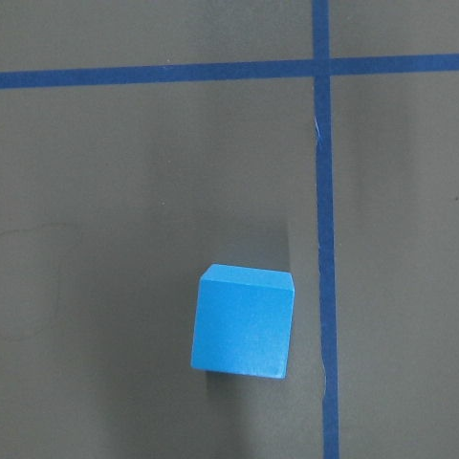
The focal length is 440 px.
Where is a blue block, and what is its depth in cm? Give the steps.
Location: (244, 303)
Endpoints: (196, 315), (290, 326)
Size in the image = sqrt((290 - 196)^2 + (326 - 315)^2) = 95 px
Physical size: about 5.0 cm
Depth = focal length * physical size / size in the image = 440 * 5.0 / 95 = 23.2 cm
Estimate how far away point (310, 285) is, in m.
0.281
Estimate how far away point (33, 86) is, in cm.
27.2
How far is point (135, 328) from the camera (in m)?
0.285
